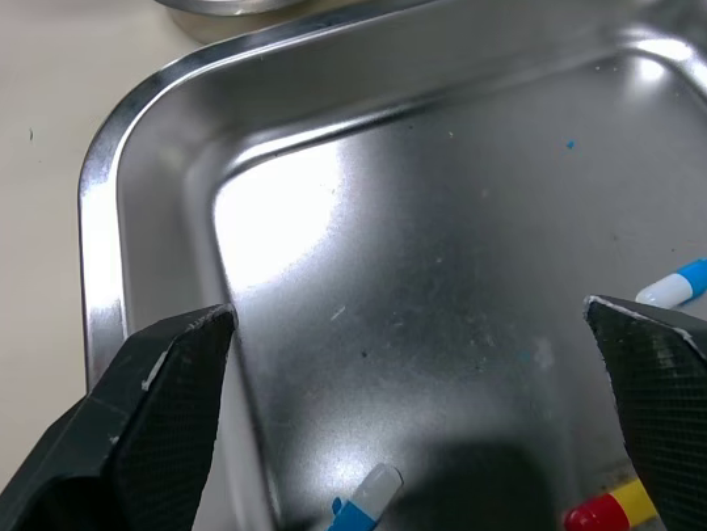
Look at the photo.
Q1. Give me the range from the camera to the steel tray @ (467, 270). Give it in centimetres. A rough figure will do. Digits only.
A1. 14

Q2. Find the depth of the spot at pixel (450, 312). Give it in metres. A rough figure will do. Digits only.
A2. 0.13

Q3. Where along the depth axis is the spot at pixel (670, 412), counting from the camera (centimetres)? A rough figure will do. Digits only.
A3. 7

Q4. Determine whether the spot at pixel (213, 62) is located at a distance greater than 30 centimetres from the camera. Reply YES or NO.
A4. NO

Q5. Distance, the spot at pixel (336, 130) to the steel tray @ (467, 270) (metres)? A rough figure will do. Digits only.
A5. 0.07

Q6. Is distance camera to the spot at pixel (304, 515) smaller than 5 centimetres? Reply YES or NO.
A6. NO

